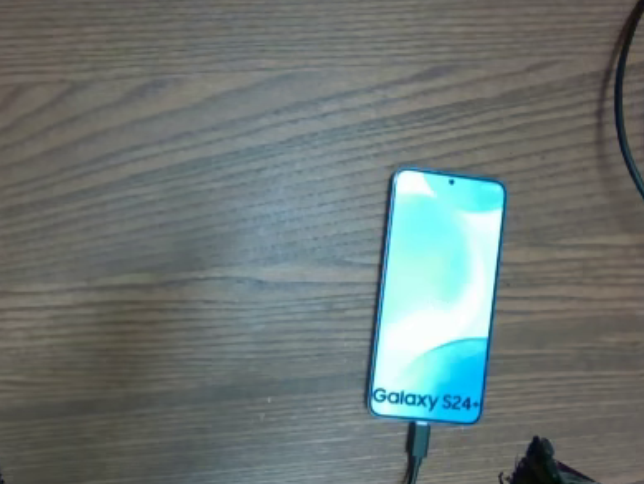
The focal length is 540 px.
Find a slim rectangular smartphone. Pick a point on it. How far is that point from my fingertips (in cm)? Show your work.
Where the fingertips would meet: pixel (261, 481), depth ≈ 9.5 cm
Slim rectangular smartphone: pixel (439, 297), depth ≈ 34.1 cm
Ahead = object depth - fingertip depth = 34.1 - 9.5 = 24.6 cm
Right of the fingertips ≈ 11.0 cm
Down from the fingertips ≈ -2.9 cm
Straight-line distance = sqrt(ahead^2 + right^2 + down^2) = sqrt(24.6^2 + 11.0^2 + (-2.9)^2) = 27.1 cm
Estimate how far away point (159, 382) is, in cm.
33.2
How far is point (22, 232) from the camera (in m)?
0.323
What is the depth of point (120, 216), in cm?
32.9
